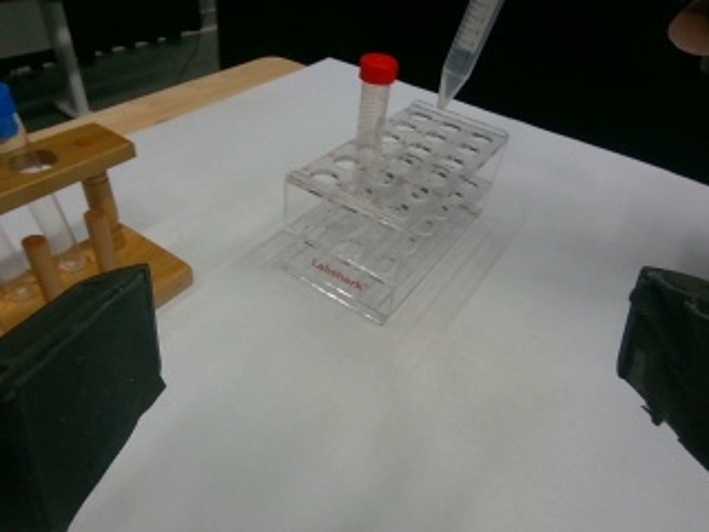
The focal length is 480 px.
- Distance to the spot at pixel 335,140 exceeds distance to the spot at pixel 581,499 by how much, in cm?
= 24.3
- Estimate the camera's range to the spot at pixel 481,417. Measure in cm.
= 25.1
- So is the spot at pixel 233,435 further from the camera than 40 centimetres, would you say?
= no
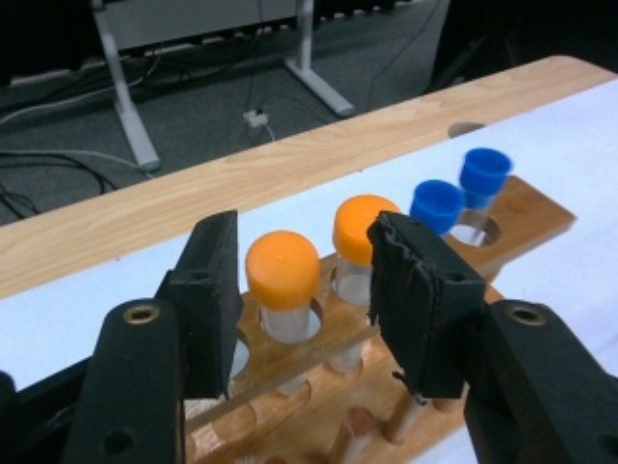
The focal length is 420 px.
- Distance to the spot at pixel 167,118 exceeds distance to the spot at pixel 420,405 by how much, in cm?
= 138.2
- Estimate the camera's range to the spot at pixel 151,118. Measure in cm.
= 153.7
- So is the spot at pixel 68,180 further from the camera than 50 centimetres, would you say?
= yes
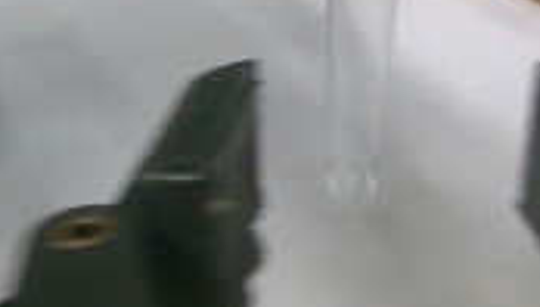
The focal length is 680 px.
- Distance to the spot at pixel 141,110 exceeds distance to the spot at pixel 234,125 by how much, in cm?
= 19.5
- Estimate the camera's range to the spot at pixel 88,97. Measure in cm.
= 29.0
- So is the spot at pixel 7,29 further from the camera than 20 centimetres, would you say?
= yes
